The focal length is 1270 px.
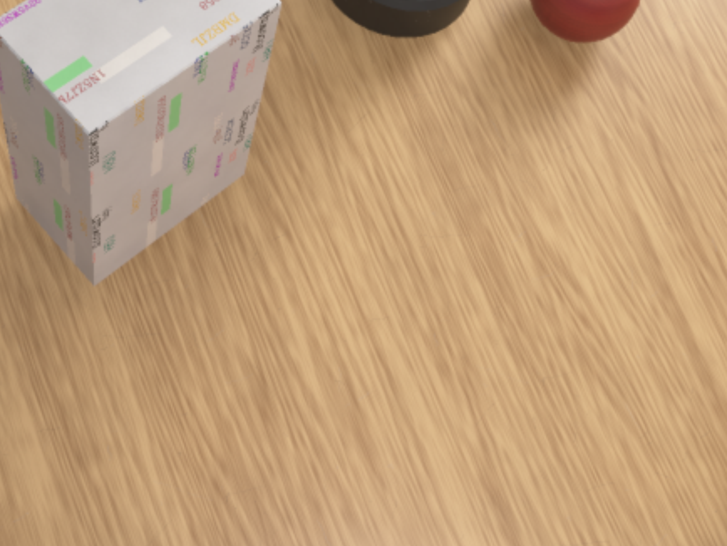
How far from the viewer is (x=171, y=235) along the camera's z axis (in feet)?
2.075

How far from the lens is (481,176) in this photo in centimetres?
67.6

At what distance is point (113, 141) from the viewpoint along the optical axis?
49.0cm

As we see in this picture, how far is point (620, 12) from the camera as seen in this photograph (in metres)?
0.680

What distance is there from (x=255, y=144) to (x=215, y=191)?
0.124 feet

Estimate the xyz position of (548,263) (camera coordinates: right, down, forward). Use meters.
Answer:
(0.097, -0.005, 0.665)

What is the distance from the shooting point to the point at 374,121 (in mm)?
677

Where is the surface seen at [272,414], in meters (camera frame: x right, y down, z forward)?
(-0.044, 0.068, 0.609)

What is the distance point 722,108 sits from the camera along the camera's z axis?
0.721 m

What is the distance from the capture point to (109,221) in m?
0.559

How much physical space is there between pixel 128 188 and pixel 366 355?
0.154 m

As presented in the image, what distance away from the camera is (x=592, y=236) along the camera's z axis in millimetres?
675

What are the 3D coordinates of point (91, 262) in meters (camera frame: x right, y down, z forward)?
(-0.126, -0.005, 0.588)

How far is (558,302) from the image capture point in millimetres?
658
